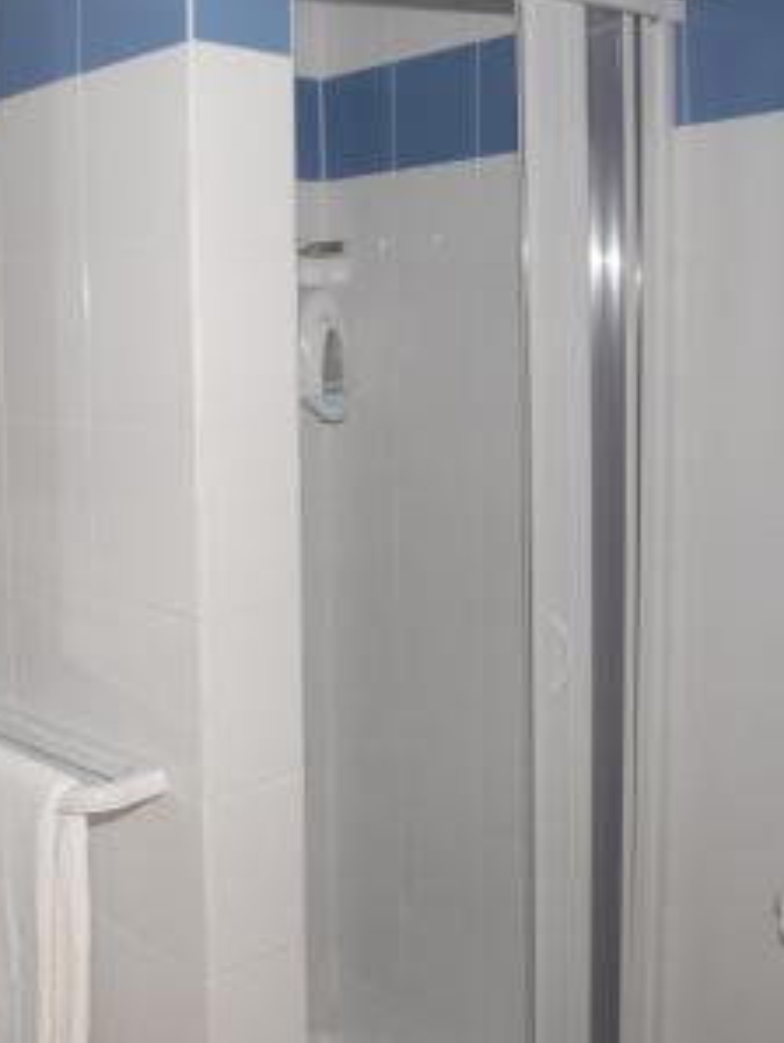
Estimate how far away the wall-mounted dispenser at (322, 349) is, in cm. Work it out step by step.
Endpoints: (321, 290), (325, 424)
True size ≈ 25.3 cm
Apparent size = √((325 - 321)² + (424 - 290)²) = 134 px
Focal length ≈ 1300 px
Depth = focal length · true size / apparent size = 1300 · 25.3 / 134 = 245.4 cm
